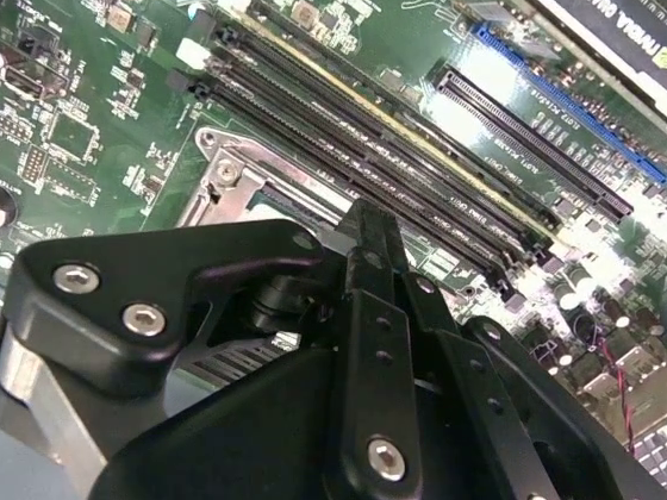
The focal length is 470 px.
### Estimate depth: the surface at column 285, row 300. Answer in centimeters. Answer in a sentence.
The range from the camera to the surface at column 285, row 300 is 10.8 cm.

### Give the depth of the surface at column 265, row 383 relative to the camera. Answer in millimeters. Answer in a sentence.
The estimated depth of the surface at column 265, row 383 from the camera is 75 mm.

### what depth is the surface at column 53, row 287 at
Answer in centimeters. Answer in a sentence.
In this image, the depth of the surface at column 53, row 287 is roughly 6.8 cm.

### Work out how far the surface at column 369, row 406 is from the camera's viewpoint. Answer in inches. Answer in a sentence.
In camera coordinates, the surface at column 369, row 406 has a depth of 2.8 in.

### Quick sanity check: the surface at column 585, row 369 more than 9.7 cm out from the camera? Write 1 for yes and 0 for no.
1

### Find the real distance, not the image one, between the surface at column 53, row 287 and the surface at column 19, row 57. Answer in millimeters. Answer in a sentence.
The direct distance between the surface at column 53, row 287 and the surface at column 19, row 57 works out to 142 mm.

